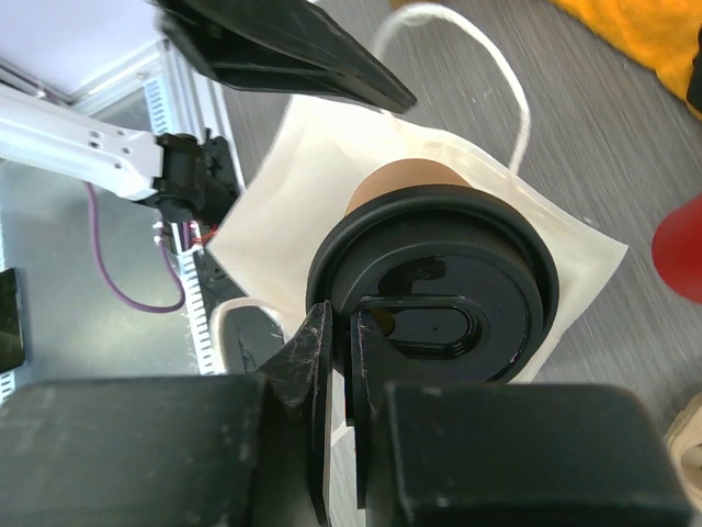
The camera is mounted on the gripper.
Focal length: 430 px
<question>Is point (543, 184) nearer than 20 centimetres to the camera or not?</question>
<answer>No.</answer>
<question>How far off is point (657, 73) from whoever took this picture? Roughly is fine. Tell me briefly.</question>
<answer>Point (657, 73) sits 44 centimetres from the camera.</answer>
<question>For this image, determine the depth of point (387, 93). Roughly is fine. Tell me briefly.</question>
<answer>The camera is separated from point (387, 93) by 16 centimetres.</answer>
